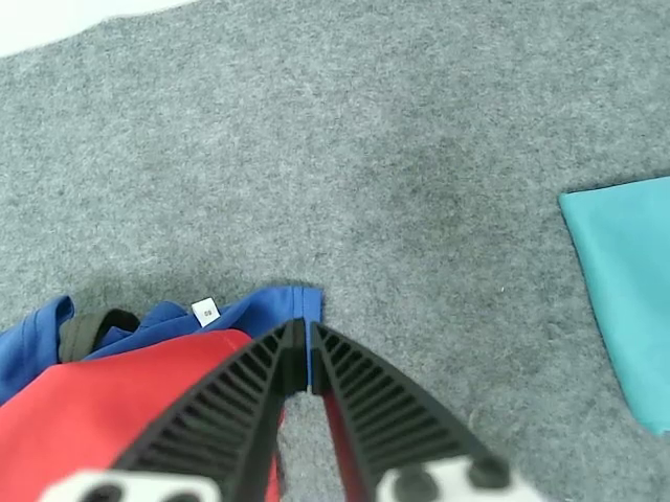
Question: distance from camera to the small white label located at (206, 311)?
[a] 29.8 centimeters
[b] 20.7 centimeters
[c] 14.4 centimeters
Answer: a

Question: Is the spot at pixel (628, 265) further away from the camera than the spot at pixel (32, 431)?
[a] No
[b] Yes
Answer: b

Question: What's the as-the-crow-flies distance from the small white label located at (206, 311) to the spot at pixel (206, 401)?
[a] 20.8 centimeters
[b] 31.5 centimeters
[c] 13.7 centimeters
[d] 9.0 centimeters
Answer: a

